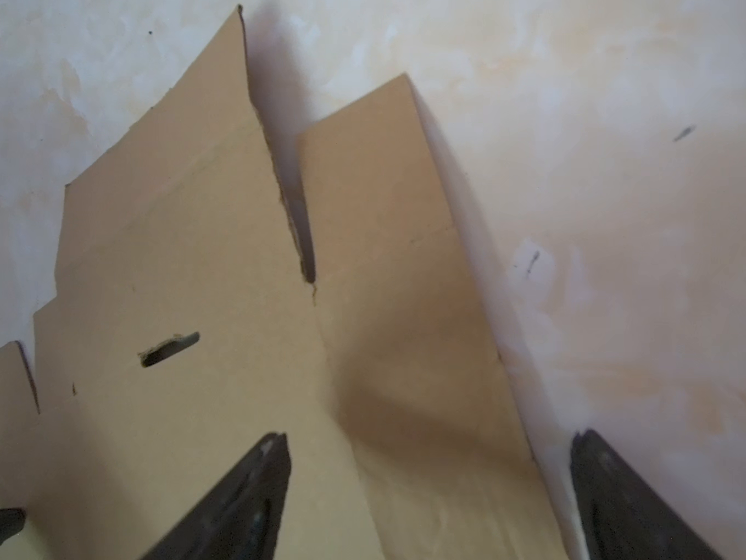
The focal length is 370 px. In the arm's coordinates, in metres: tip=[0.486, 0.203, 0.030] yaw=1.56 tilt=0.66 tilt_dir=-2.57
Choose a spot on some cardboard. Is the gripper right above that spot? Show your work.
Cardboard: at (358, 361)
Going straight down, the gripper lands at: (438, 436)
Error right in the image ≈ -0.025 m
Error up in the image ≈ 0.018 m
Image right, in the arm's axes = (cos(yaw), sin(yaw)) = (cos(1.56), sin(1.56)) = (0.011, 1.000)
Image up, in the arm's axes = (-sin(yaw), cos(yaw)) = (-1.000, 0.011)
Move = error right × image right + error up × image up = -0.025 × (0.011, 1.000) + 0.018 × (-1.000, 0.011) = (-0.018, -0.025) m
Target = tip + move = (0.486, 0.203) + (-0.018, -0.025) = (0.468, 0.178) m
Distance to move = √((-0.018)² + (-0.025)²) = 0.031 m
Lined up (within 0.02 m)? 0.031 ≥ 0.02, so no
